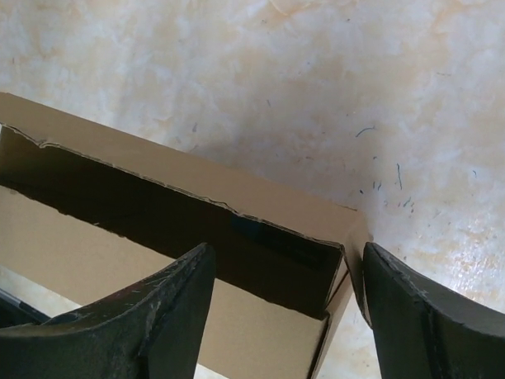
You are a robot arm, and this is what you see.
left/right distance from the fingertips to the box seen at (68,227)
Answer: It's 5 inches left.
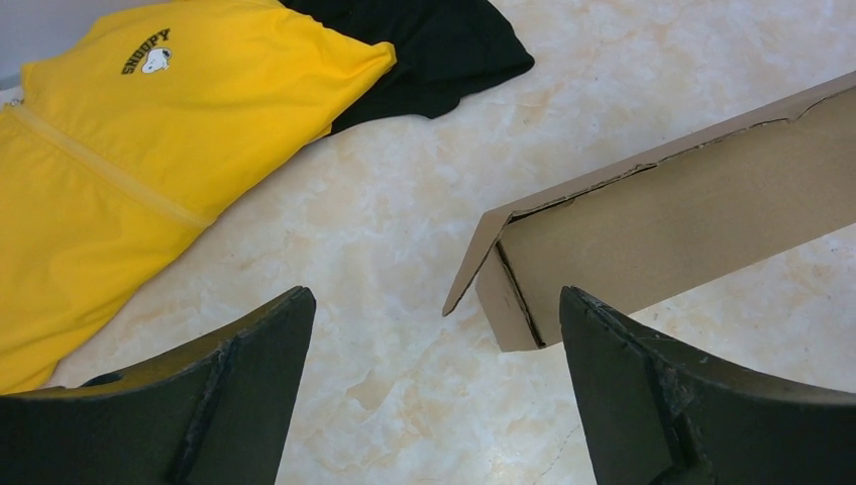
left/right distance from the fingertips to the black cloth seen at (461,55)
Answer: It's 1 inch right.
